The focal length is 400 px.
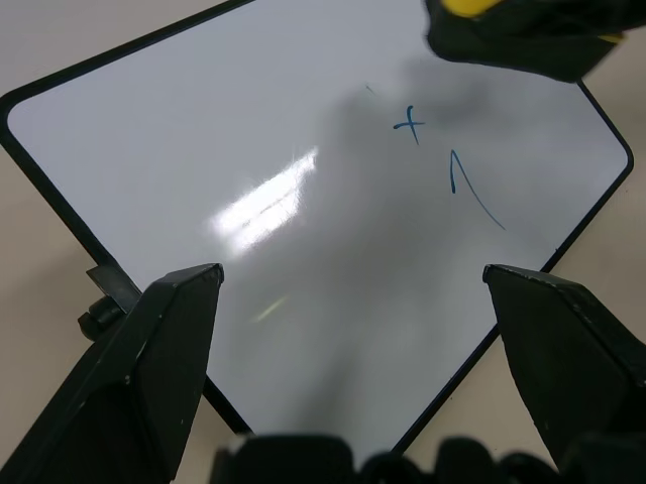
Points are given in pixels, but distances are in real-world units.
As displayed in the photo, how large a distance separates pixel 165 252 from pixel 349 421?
96 millimetres

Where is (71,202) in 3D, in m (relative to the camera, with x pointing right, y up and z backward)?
(-0.085, 0.014, -0.133)

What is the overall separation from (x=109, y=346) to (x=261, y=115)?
0.434 ft

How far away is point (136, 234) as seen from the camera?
0.140 metres

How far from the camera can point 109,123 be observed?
0.145 m

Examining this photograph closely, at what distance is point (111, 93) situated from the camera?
5.83 inches

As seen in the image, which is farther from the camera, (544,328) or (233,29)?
(233,29)

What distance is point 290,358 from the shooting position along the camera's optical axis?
15.3 centimetres

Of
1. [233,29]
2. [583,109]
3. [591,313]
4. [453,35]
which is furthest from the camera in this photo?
[583,109]

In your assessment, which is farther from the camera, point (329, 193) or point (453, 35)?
point (329, 193)

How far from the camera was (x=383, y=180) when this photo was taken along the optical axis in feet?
0.619

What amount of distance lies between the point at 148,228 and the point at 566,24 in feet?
0.495

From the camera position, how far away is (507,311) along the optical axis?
0.094 meters

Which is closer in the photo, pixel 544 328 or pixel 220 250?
pixel 544 328

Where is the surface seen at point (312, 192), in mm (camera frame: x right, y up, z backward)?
(-5, 22, -174)

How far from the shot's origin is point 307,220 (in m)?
0.170

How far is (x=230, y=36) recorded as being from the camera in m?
0.176

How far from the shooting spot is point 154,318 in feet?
0.218

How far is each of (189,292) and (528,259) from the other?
0.627 feet

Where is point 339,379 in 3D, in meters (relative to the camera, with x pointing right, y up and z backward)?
(0.007, -0.055, -0.159)

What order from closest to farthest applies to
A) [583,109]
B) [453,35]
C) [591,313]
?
[591,313] < [453,35] < [583,109]

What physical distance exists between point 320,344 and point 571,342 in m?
0.102
